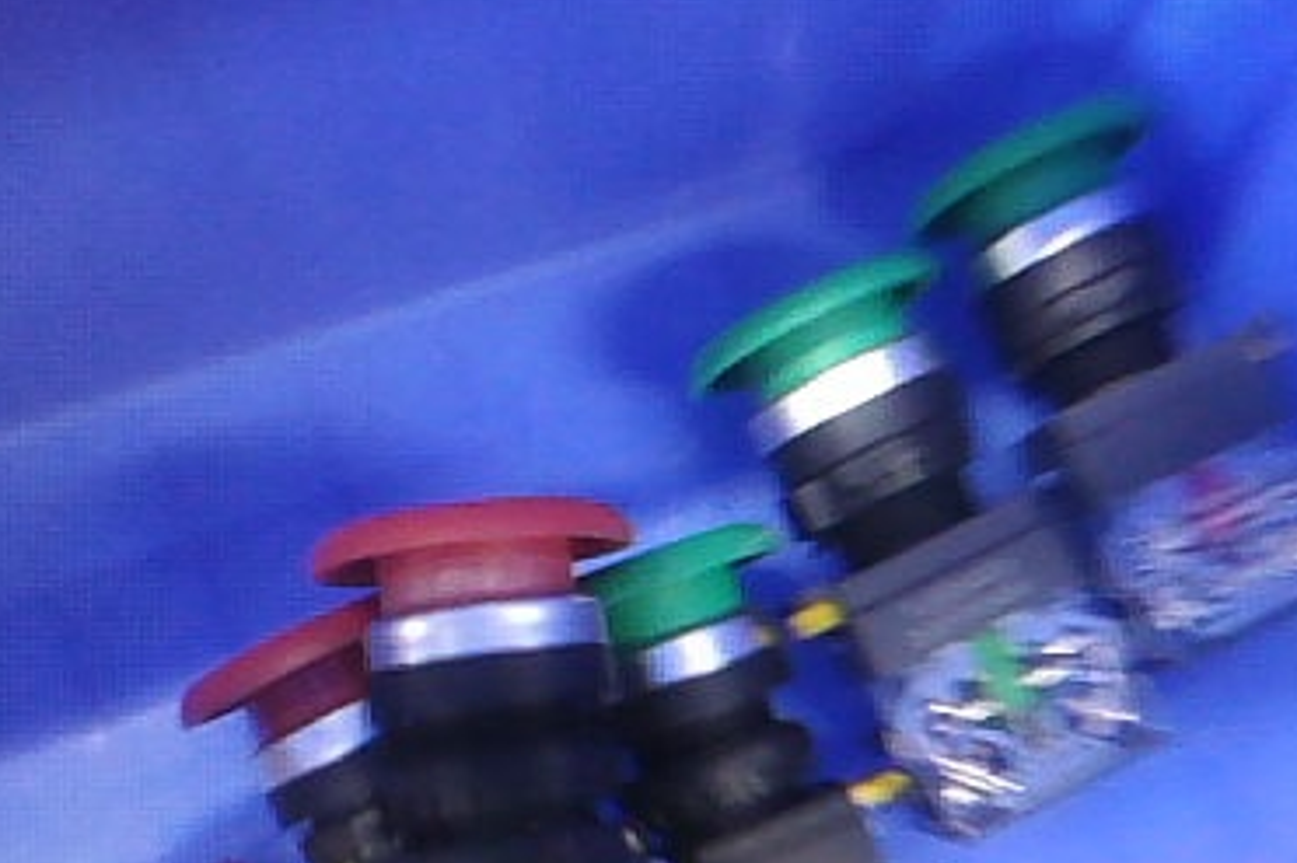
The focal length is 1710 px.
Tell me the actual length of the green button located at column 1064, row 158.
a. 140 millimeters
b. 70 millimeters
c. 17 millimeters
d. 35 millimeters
d
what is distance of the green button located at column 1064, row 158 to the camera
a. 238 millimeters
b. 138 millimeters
a
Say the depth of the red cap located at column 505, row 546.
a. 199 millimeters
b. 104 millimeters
a
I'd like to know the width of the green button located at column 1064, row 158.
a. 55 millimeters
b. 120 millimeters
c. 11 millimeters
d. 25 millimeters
c
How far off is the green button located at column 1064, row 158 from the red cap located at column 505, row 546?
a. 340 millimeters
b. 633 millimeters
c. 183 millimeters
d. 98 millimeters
d
